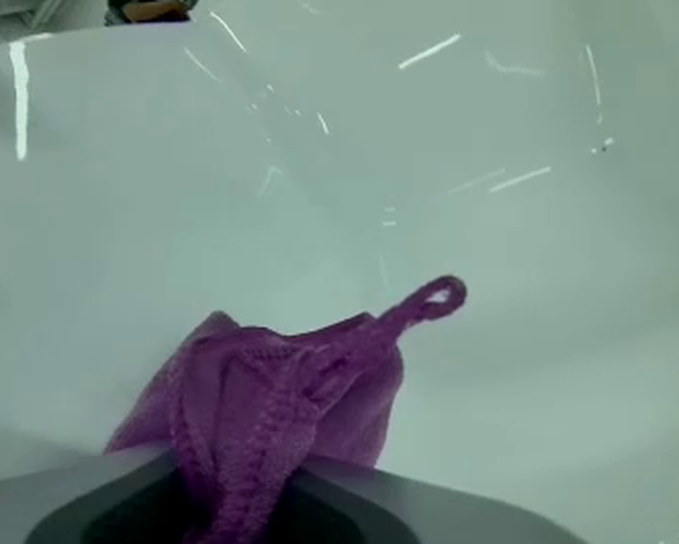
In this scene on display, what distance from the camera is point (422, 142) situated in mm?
483

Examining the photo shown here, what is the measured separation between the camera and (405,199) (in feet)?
1.67

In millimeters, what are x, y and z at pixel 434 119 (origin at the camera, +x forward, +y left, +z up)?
(470, -154, 229)

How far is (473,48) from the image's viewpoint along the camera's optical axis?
16.76 inches

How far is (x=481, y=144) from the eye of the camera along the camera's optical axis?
476 millimetres

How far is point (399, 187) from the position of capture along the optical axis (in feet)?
1.66

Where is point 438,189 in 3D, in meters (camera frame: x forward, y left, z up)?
(0.497, -0.158, 0.128)

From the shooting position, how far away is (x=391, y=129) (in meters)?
0.48

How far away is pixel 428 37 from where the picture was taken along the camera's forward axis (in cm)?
42.4

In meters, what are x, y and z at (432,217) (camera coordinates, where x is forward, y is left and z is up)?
(0.501, -0.147, 0.084)

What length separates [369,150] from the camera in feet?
1.62

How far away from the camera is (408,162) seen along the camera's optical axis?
1.623 ft
